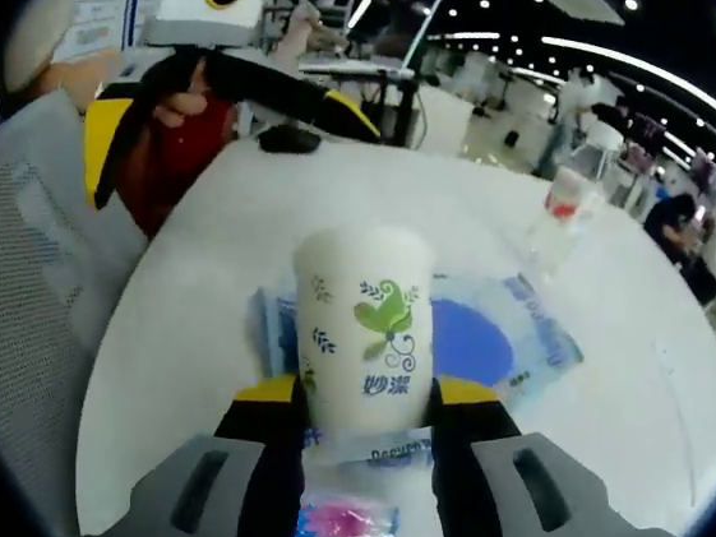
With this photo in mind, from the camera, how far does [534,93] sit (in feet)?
9.284

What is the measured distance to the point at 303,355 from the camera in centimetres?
9.8

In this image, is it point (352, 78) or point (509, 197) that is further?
point (352, 78)

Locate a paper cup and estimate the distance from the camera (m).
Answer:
(364, 329), 0.089 m

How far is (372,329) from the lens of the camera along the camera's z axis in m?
0.089

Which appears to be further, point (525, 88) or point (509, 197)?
point (525, 88)

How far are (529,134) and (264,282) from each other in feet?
14.499

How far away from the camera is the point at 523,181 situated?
0.461 metres

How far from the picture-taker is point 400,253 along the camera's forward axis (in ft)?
0.321

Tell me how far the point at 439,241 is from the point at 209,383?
0.762 feet

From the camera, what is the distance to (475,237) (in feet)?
0.902

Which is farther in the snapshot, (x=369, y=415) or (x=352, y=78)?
(x=352, y=78)

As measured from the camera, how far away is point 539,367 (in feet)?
0.488

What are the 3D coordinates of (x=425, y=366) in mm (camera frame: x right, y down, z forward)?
(25, 37, 94)

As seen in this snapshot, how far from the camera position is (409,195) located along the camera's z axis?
0.322 metres

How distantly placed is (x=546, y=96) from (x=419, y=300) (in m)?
4.611

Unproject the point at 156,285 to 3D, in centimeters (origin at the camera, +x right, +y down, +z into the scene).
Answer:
(-16.4, 1.5, 17.6)

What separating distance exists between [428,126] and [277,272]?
1805 mm

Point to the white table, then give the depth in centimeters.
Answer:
(194,329), 15.7 centimeters
